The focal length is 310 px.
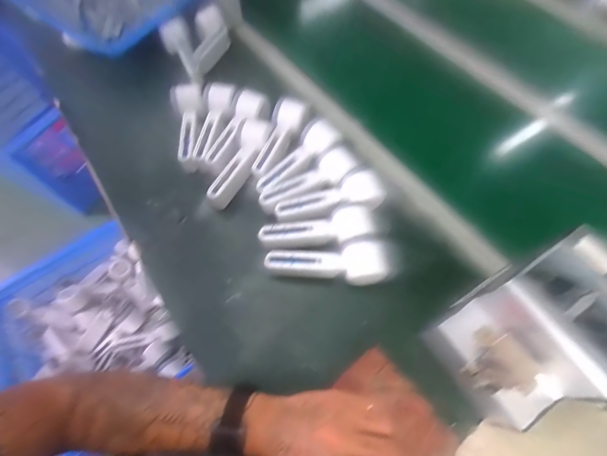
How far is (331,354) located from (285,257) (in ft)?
0.477

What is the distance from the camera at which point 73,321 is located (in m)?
0.778

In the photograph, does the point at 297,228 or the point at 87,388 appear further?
the point at 297,228

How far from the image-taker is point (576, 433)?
1.205 feet

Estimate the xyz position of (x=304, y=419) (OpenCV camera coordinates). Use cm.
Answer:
(0.1, 18.2, 29.7)

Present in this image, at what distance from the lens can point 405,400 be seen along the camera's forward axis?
1.178 feet

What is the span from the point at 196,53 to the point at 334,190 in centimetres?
37.9

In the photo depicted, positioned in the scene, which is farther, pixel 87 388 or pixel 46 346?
pixel 46 346

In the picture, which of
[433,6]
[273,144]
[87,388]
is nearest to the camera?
[87,388]

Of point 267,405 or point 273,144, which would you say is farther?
point 273,144

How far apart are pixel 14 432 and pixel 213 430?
167 mm

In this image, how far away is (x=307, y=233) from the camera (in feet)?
1.481

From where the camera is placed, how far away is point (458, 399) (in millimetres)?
394

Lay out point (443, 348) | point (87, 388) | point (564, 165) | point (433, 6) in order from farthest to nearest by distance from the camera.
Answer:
point (433, 6)
point (564, 165)
point (443, 348)
point (87, 388)

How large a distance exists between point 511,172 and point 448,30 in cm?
56.5

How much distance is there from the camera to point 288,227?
0.451 m

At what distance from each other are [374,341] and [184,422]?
0.809ft

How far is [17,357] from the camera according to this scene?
0.742 m

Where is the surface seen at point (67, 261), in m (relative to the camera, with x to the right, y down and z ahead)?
(-0.590, 0.084, 0.782)

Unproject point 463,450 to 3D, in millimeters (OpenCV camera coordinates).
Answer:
(188, 263, 370)

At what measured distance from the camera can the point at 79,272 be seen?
2.674 feet

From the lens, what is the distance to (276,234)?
446 millimetres

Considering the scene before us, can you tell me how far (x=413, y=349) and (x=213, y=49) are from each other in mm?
636
